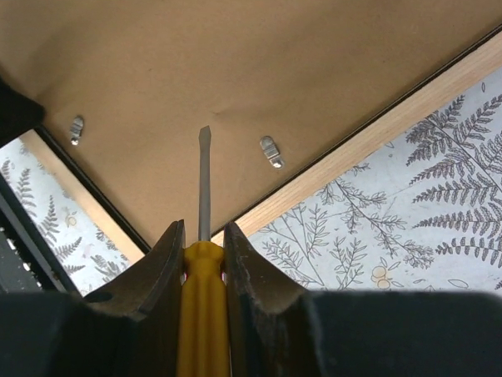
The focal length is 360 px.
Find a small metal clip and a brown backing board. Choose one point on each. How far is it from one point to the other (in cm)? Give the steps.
Small metal clip: at (268, 143), depth ≈ 23.0 cm
Brown backing board: at (280, 59), depth ≈ 21.3 cm
Difference across the image ≈ 4.8 cm
Depth difference = 23.0 − 21.3 = 1.7 cm
Distance = √(difference across the image² + depth difference²) = √(4.8² + 1.7²) = 5.1 cm
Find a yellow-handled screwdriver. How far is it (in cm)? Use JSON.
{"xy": [204, 347], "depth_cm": 9.6}
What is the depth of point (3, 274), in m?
0.346
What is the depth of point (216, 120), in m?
0.234
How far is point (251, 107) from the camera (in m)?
0.226
